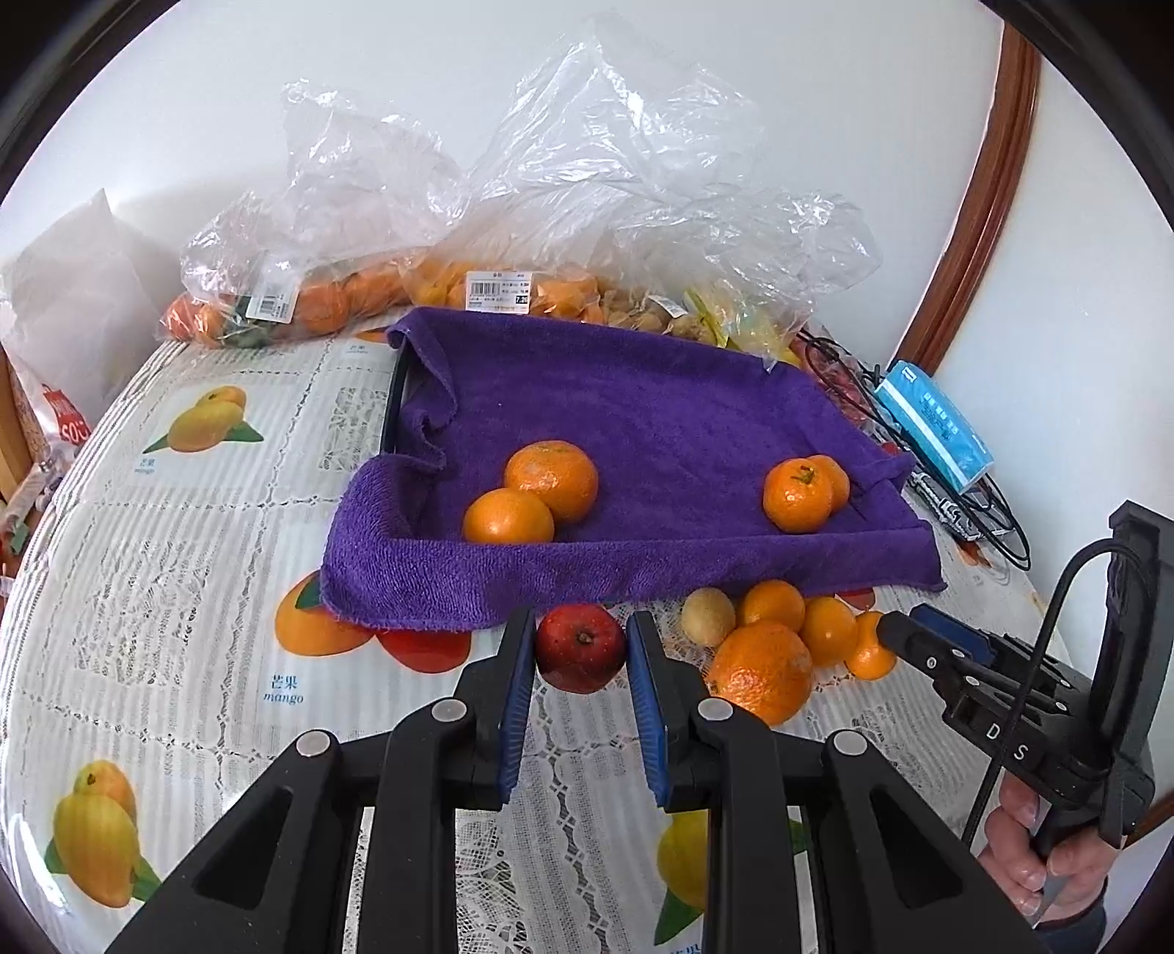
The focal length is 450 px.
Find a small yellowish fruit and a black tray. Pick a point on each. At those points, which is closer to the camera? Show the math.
Small yellowish fruit: pixel (708, 617), depth ≈ 18.1 cm
Black tray: pixel (392, 397), depth ≈ 20.5 cm
Depths: 18.1 < 20.5
Answer: small yellowish fruit
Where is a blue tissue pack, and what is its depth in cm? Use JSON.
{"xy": [935, 426], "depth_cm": 36.9}
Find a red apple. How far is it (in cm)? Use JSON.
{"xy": [580, 657], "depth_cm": 10.5}
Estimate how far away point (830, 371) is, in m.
0.402
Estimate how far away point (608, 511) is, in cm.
22.8
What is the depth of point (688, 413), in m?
0.320
